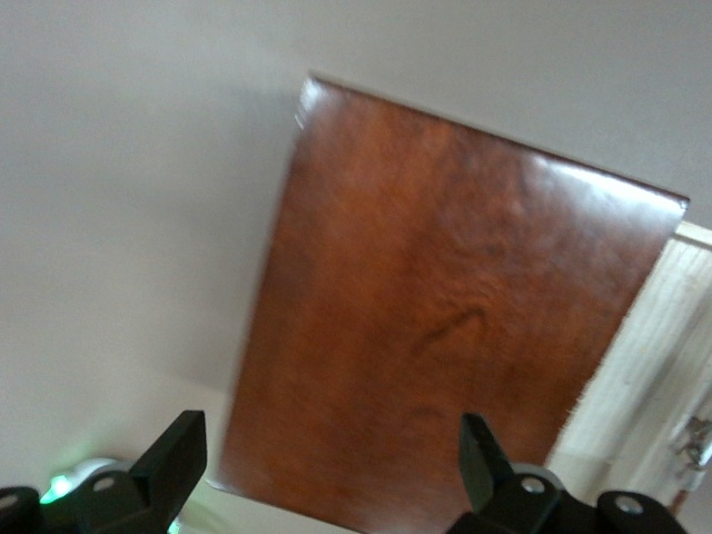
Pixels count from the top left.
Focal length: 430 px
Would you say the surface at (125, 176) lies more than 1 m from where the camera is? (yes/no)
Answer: No
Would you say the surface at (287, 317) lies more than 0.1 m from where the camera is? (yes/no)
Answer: Yes
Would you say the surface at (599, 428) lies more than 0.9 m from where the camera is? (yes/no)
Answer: No
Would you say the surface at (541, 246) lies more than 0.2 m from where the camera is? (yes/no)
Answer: Yes
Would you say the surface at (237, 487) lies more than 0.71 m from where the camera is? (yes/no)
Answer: No
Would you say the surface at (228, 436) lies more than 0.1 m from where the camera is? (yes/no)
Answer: Yes
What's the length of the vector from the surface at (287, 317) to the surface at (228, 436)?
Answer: 0.123 m
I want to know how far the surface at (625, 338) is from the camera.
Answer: 0.399 m
